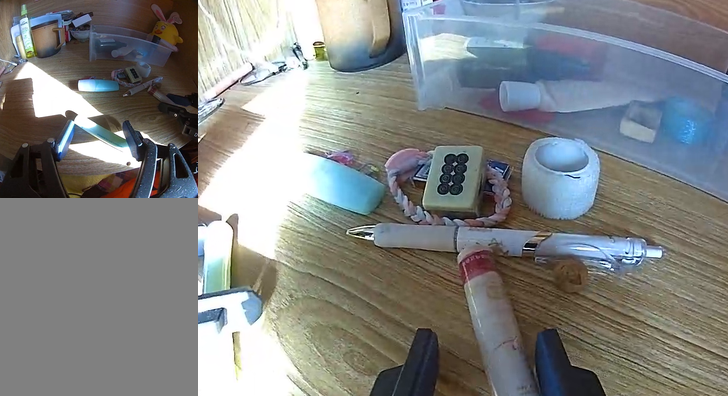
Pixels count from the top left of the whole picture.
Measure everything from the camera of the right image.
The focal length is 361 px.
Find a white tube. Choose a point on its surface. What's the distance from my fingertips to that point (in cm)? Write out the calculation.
Where the fingertips would meet: pixel (485, 351), depth ≈ 12.9 cm
White tube: pixel (505, 361), depth ≈ 11.3 cm
Ahead = object depth - fingertip depth = 11.3 - 12.9 = -1.6 cm
Right of the fingertips ≈ 0.6 cm
Down from the fingertips ≈ -0.1 cm
Straight-line distance = √(ahead² + right² + down²) = √((-1.6)² + 0.6² + (-0.1)²) = 1.7 cm
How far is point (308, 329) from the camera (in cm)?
13.9
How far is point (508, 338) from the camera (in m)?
0.118
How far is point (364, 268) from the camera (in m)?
0.159
